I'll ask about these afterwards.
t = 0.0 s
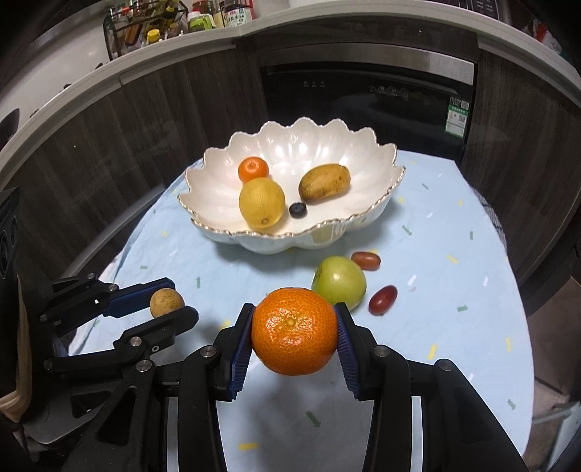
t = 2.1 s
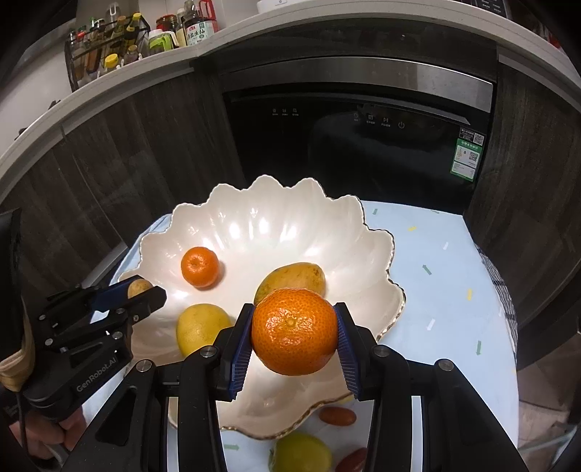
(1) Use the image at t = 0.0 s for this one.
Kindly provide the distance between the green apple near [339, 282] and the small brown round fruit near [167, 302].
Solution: 0.126 metres
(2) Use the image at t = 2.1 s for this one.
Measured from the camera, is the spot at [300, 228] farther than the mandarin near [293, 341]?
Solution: Yes
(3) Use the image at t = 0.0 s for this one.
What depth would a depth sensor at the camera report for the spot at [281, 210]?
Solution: 0.248 metres
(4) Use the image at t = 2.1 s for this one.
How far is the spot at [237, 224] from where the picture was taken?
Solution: 0.285 metres
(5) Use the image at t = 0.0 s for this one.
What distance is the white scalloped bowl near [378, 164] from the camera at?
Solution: 0.274 metres
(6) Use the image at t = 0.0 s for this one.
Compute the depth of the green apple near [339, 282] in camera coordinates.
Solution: 0.172 metres
